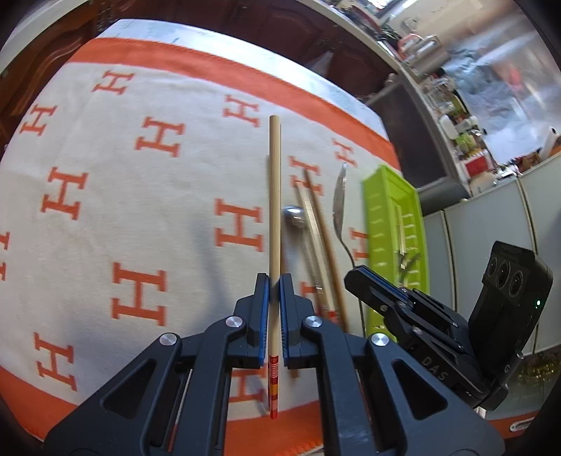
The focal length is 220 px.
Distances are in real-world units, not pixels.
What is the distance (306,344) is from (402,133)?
0.959 m

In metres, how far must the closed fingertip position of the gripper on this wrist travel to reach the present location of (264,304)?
0.038

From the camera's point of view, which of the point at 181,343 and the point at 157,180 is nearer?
the point at 181,343

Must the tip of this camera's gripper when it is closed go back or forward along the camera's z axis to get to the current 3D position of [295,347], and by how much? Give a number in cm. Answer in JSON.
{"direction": "back", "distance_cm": 6.3}

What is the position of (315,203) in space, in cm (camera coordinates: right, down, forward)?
(4.8, -2.0, 25.3)

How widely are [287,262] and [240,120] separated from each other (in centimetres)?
17.1

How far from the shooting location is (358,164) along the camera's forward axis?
33.5 cm

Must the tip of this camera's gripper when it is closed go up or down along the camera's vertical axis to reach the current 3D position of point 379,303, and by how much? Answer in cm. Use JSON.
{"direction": "down", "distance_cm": 2.7}

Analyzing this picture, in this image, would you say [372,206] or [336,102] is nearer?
[372,206]

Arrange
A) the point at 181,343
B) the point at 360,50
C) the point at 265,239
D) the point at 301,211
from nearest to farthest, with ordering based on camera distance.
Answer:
1. the point at 181,343
2. the point at 265,239
3. the point at 301,211
4. the point at 360,50

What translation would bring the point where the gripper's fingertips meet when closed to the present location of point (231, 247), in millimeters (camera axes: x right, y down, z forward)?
(-38, -11, 58)

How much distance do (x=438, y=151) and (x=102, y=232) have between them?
0.918 meters

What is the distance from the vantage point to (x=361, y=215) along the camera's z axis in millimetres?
295

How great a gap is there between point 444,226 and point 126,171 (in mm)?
837

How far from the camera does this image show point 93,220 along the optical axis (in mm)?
131

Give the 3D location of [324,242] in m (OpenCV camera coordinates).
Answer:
(0.057, 0.025, 0.243)

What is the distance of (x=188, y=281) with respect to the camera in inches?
6.31

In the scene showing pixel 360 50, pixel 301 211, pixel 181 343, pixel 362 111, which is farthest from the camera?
pixel 360 50

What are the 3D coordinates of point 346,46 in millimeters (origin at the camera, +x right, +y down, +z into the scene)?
(308, -750, 669)

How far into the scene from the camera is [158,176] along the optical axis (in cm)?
17.1

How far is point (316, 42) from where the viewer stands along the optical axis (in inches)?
26.16

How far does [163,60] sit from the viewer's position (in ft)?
0.673

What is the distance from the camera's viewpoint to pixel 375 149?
39.0cm

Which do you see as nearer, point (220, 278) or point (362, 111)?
point (220, 278)

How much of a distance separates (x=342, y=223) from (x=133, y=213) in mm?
236

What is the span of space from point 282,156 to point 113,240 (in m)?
0.201

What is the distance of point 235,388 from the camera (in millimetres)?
146
